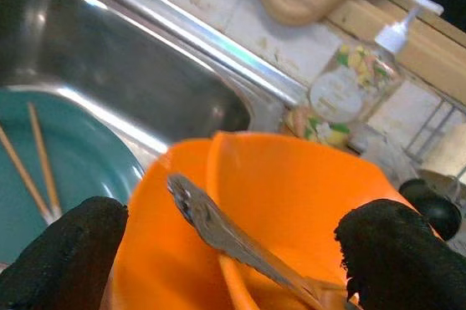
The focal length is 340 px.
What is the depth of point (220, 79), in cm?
44.5
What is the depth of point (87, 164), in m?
0.366
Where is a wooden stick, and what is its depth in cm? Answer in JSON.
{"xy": [2, 135], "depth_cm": 31.6}
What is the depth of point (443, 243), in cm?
7.3
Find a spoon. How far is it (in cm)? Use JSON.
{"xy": [234, 244], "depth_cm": 11.8}
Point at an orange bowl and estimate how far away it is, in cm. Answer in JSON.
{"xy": [286, 190], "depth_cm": 21.4}
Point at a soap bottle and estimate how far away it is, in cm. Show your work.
Pixel: (361, 77)
Endpoints: (340, 46), (392, 91)
Apparent size = √((392 - 340)² + (91 - 46)²) = 69 px
Actual size ≈ 7.7 cm
Distance from the camera = focal length · actual size / apparent size = 340 · 7.7 / 69 = 37.9 cm
